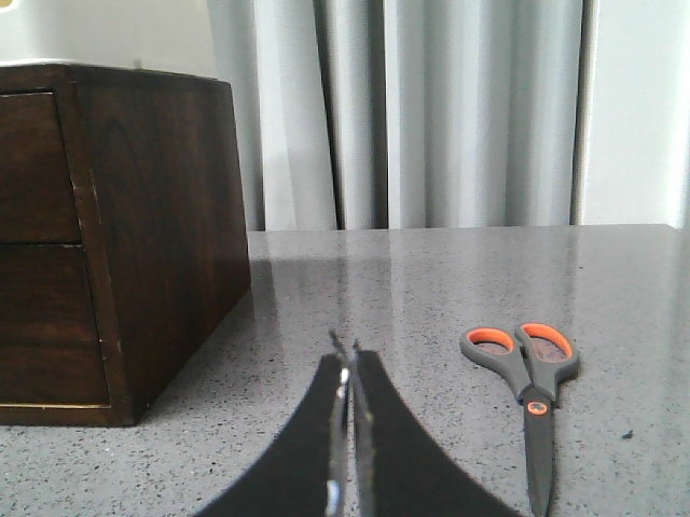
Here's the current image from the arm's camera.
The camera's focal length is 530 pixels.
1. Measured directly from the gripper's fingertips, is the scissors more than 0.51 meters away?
no
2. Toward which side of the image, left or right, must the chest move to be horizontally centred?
right
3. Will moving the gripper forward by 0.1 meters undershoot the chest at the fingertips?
yes
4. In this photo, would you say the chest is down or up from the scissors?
up
